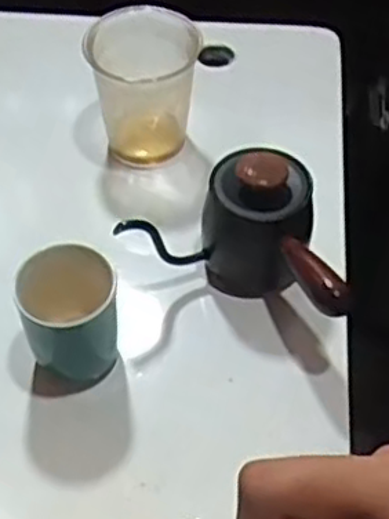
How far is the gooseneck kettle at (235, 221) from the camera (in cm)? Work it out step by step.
Opposite edges: (113, 229), (350, 305)
Real size ≈ 17.7 cm
Size in the image = √((350 - 113)² + (305 - 229)²) = 249 px
Focal length ≈ 810 px
Distance from the camera = focal length · real size / size in the image = 810 · 17.7 / 249 = 57.6 cm
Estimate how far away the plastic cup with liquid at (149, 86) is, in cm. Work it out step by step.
Opposite edges: (142, 6), (142, 167)
Real size ≈ 13.2 cm
Size in the image = 167 - 6 = 161 px
Distance from the camera = focal length · real size / size in the image = 810 · 13.2 / 161 = 66.4 cm
